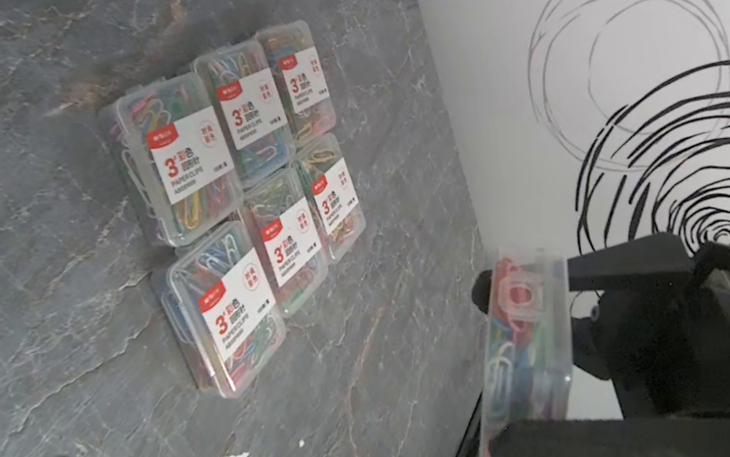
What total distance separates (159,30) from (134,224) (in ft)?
0.32

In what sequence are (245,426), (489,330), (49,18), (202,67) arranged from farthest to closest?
1. (245,426)
2. (202,67)
3. (49,18)
4. (489,330)

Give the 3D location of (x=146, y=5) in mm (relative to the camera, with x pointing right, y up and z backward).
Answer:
(-114, 109, -291)

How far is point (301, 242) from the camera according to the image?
0.35 m

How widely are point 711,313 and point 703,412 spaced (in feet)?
0.10

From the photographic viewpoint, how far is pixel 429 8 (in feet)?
2.13

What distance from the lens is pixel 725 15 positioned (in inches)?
21.11

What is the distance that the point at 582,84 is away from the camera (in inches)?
24.18

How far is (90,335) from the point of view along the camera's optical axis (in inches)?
10.06

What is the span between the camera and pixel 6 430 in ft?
0.74

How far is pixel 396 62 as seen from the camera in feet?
1.75

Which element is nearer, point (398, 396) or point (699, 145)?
point (398, 396)

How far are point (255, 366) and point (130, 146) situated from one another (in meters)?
0.12

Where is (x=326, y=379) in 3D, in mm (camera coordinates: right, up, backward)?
(-25, -90, -397)

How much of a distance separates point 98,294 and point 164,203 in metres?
0.04

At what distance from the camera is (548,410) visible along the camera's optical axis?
0.615ft

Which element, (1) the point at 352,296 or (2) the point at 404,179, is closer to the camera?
(1) the point at 352,296
